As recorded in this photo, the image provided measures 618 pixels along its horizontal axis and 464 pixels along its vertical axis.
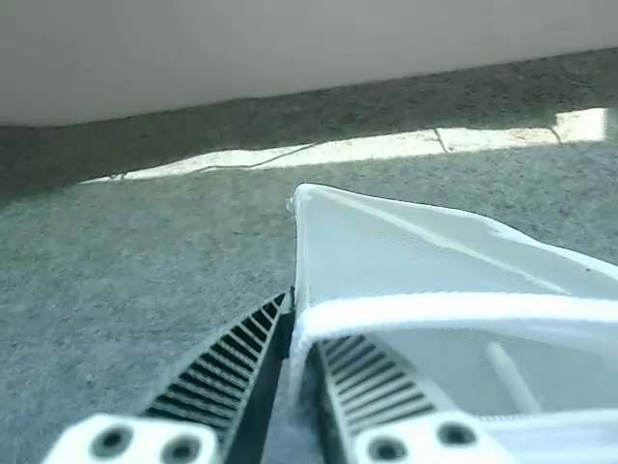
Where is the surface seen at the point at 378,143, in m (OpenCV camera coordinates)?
(0.067, -0.085, 0.420)

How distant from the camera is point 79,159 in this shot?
48.5cm

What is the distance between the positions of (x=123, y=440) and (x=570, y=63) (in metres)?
0.528

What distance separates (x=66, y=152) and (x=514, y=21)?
503 mm

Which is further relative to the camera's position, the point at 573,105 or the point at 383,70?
the point at 383,70

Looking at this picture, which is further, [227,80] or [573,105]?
[227,80]

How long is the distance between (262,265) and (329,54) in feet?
0.860

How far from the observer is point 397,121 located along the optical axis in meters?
0.438

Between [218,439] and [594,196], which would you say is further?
[594,196]

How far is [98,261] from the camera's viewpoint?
0.377 m

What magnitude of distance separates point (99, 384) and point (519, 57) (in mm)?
501

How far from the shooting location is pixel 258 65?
19.14 inches

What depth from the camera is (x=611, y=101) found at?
15.91 inches

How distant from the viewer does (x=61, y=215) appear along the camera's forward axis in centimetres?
42.7

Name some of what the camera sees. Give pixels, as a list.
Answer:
- pouch [435,251]

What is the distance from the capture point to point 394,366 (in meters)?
0.098

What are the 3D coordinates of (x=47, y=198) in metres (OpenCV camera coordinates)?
(-0.267, -0.034, 0.448)

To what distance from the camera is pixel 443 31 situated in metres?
0.452
